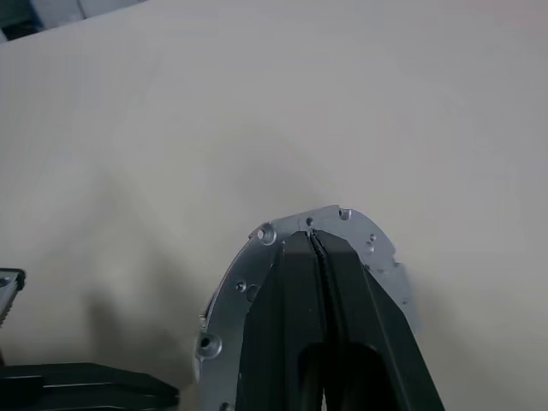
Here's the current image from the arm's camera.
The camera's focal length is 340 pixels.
Q1. Taking 20 cm as the threshold, is the lid at <360, 236> beyond it from the camera? Yes or no?
A1. No.

Q2. distance pixel <377, 264> and pixel <366, 259>
(in cm)
A2. 0.5

Q3. Please report the distance between the lens and pixel <140, 397>. (in cm)
A3. 13.9

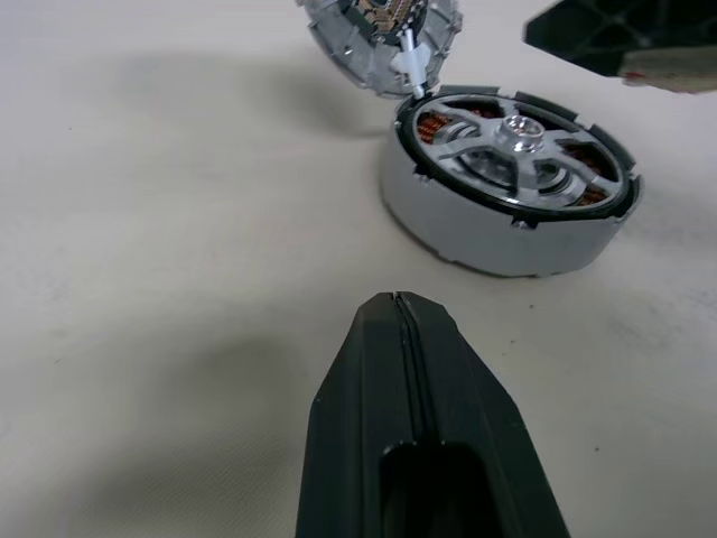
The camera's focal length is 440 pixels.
Q4. Taking 8.6 cm as the threshold, is the silver spoked rotor at <519, 140> beyond it from the camera? Yes or no?
A4. Yes.

Q5. distance pixel <350, 253> and the round motor housing at <509, 186>
(in cm)
A5. 5.9

Q6. Please report the distance between the lens and pixel <248, 466>. (in cm)
A6. 10.3

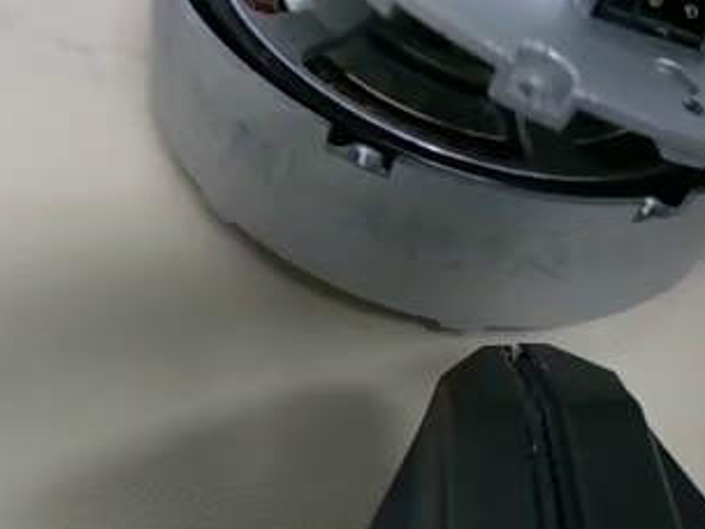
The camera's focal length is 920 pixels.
Q7. Taking 8 cm as the threshold, is the housing wall at <372, 214> beyond it from the camera? Yes or no?
A7. Yes.

Q8. distance pixel <186, 344> and the housing wall at <372, 214>
(in cm)
A8. 2.9

Q9. Please report the distance between the lens and pixel <439, 124>. (in cm)
A9. 10.8

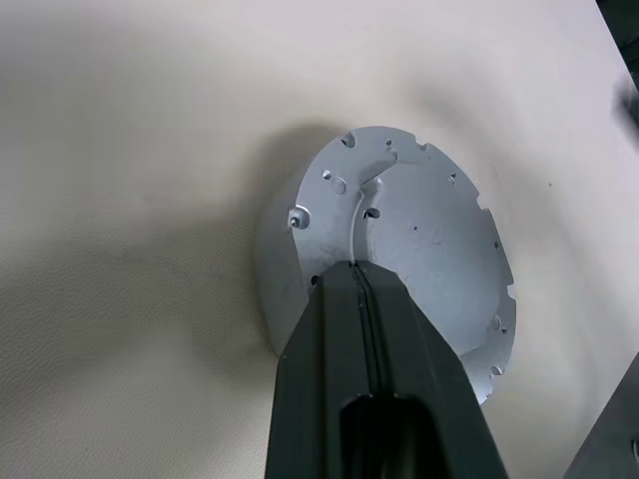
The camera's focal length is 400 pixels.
Q10. Taking 30 cm as the threshold, is the motor housing at <419, 250> beyond it from the camera? Yes or no?
A10. No.

Q11. distance pixel <262, 125> and the motor housing at <419, 250>
(in cm)
A11. 6.9

Q12. Please report the distance between the lens and pixel <262, 125>. (in cm)
A12. 13.8

